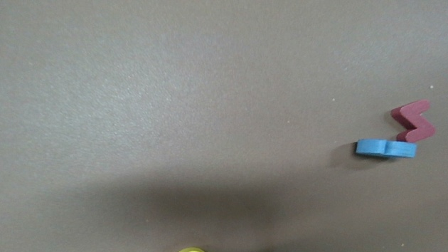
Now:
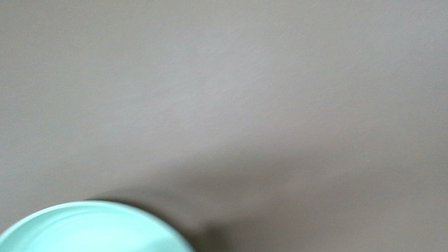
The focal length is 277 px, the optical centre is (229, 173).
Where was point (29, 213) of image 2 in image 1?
out of view
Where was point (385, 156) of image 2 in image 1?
[6, 190]
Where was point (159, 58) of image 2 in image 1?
out of view
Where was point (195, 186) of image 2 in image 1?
out of view
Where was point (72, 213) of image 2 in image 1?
out of view
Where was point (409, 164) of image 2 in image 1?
[60, 209]
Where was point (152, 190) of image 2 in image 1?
out of view
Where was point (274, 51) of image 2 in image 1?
out of view
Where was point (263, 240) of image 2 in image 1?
out of view
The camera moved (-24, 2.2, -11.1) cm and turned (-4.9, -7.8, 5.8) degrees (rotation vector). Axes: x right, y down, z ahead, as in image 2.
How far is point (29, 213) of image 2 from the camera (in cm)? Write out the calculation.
In image 1: out of view, so can't triangulate
Depth ~ 24.6 cm
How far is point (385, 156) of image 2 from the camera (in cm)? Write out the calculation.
In image 1: (6, 190)
Lens distortion: small
Without the rotation = (6, 190) rotated by (4.9, 7.8, -5.8) degrees = (64, 184)
Shift in x = 64 - 385 = -321 px
Pixels from centre = 64 - 229 = -165 px
Depth = (focal length * move right - pixels from centre * move ahead) / shift = (277 * (-24) - (-165) * (-11.1)) / (-321) = (-6648 - 1831.5) / (-321) = -8479.5 / (-321) = 26.4 cm
